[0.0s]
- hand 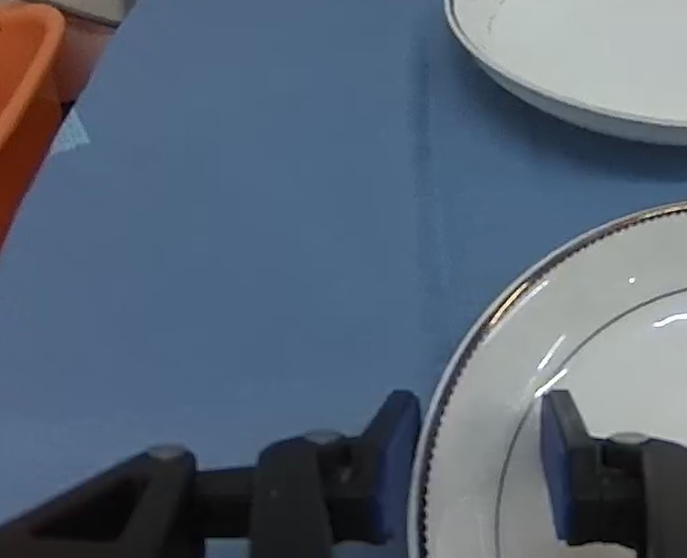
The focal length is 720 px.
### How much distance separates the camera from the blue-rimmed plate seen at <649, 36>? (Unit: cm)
Approximately 28.3 centimetres.

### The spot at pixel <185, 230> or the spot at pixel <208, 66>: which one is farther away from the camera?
The spot at pixel <208, 66>.

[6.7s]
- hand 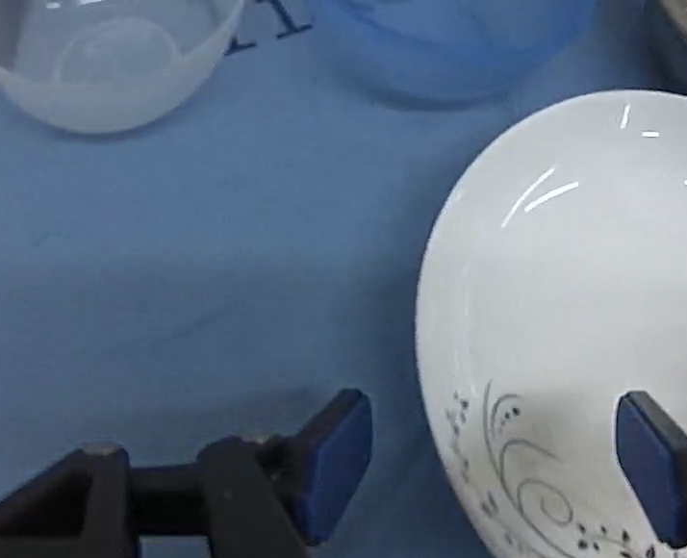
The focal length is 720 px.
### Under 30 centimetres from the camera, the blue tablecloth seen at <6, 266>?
Yes.

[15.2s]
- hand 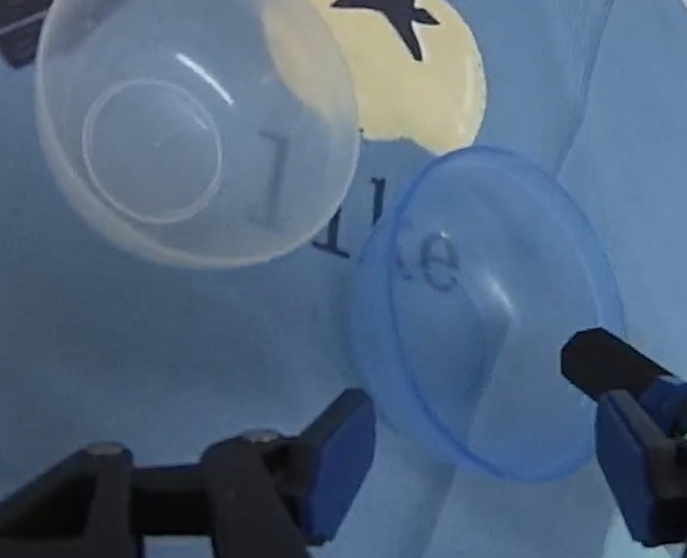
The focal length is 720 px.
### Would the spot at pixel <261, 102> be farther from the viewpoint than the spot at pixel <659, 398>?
Yes.

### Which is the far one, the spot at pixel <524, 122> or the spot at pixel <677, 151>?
The spot at pixel <677, 151>.

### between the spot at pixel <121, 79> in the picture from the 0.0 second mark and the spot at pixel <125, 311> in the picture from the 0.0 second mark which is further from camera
The spot at pixel <121, 79> in the picture from the 0.0 second mark.

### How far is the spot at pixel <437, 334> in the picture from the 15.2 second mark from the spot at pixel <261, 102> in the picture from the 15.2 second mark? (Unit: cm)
Approximately 9.9 centimetres.

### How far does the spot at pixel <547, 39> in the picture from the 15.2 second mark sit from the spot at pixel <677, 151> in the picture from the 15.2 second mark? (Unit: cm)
Approximately 12.1 centimetres.

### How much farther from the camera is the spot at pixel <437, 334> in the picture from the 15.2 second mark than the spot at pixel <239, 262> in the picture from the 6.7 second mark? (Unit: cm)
4.2 centimetres.

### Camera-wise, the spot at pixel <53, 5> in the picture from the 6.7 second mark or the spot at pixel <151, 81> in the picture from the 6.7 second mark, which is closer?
The spot at pixel <151, 81> in the picture from the 6.7 second mark.

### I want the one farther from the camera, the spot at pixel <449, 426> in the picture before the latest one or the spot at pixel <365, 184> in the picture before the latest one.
The spot at pixel <365, 184> in the picture before the latest one.

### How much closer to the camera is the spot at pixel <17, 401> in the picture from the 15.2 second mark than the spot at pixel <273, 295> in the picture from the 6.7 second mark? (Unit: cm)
3.7 centimetres.

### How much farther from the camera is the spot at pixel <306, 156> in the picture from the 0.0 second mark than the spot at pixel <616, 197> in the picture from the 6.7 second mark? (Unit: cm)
5.7 centimetres.

